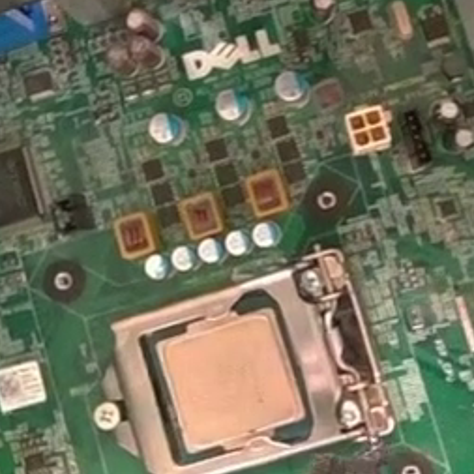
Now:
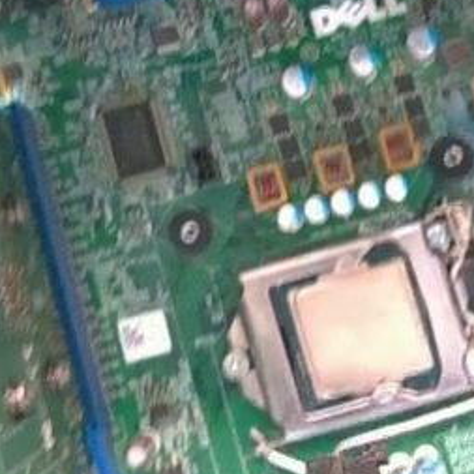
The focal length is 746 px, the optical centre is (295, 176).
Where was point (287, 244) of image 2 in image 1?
[159, 292]
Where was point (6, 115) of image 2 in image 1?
out of view
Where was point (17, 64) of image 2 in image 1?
out of view
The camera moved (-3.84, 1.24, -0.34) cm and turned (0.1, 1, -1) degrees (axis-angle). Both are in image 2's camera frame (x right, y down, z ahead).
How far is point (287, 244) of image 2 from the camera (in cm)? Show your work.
Same point in image 1: (159, 292)
Lens distortion: small
With the camera's turn undone = (159, 292) rotated by (-0.1, -1, 1) degrees = (143, 291)
Parallax in x = 143 - 287 = -144 px
Pixels from centre = 143 - 295 = -152 px
Depth = (focal length * move right - pixels from centre * move ahead) / parallax = (746 * (-3.84) - (-152) * (-0.34)) / (-144) = (-2864.64 - 51.68) / (-144) = -2916.32 / (-144) = 20.3 cm
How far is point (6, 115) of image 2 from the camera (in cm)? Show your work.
Same point in image 1: out of view, so can't triangulate
Estimated depth ~ 19.5 cm
